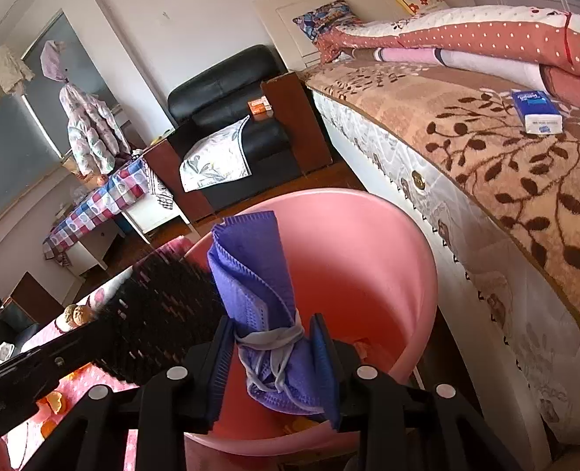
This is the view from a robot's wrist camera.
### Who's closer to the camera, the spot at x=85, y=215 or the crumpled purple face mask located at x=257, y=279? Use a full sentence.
Looking at the spot at x=85, y=215 and the crumpled purple face mask located at x=257, y=279, what sits nearer the lens is the crumpled purple face mask located at x=257, y=279.

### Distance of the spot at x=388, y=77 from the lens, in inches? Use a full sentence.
The distance between the lens and the spot at x=388, y=77 is 22.6 in.

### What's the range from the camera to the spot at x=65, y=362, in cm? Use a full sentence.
Measured from the camera, the spot at x=65, y=362 is 8.4 cm away.

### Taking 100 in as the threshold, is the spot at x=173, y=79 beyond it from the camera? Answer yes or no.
no

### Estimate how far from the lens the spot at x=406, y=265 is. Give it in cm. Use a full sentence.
Along the camera's viewing axis, the spot at x=406, y=265 is 18.3 cm out.

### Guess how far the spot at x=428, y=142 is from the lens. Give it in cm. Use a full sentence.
In this image, the depth of the spot at x=428, y=142 is roughly 31.7 cm.

